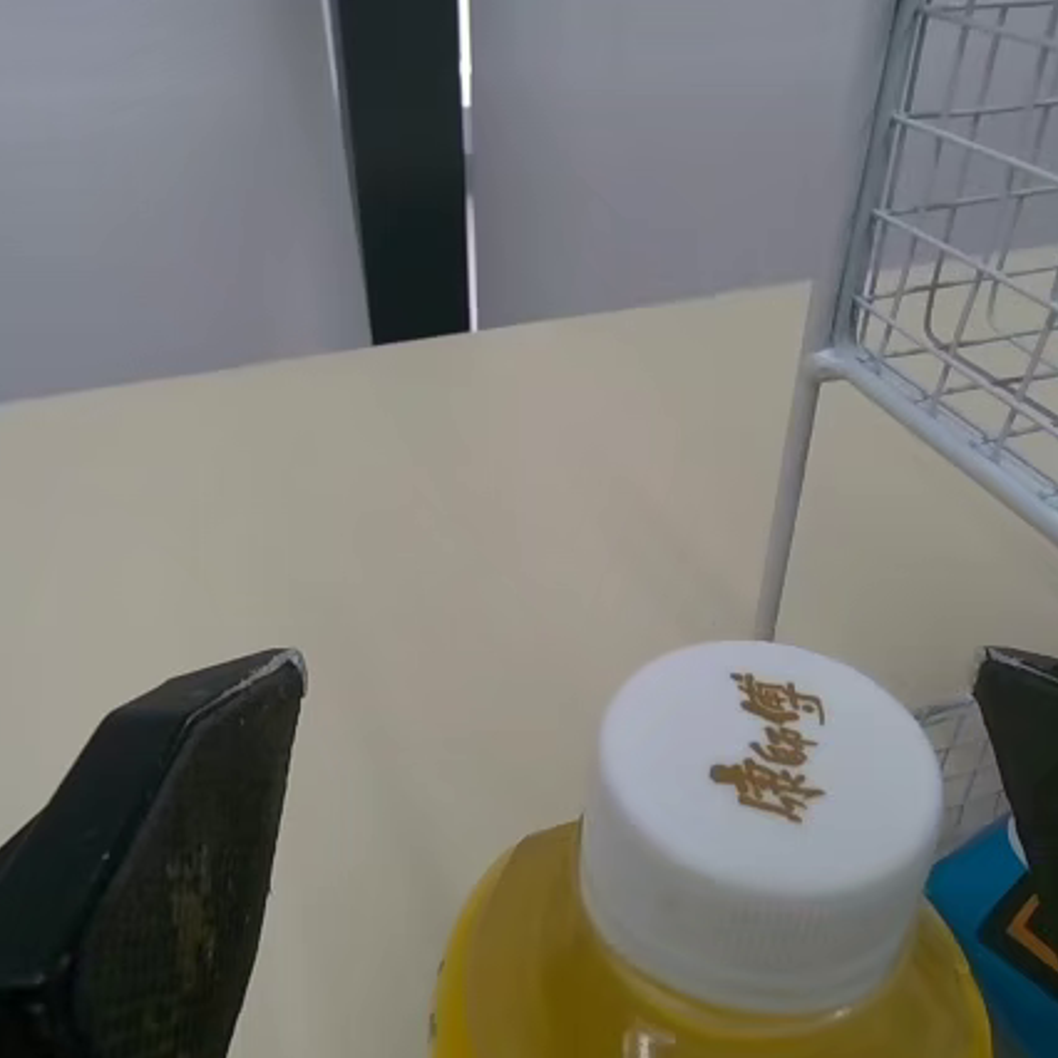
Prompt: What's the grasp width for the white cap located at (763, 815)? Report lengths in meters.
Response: 0.028 metres.

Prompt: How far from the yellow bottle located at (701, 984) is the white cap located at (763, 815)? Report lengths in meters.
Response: 0.015 metres.

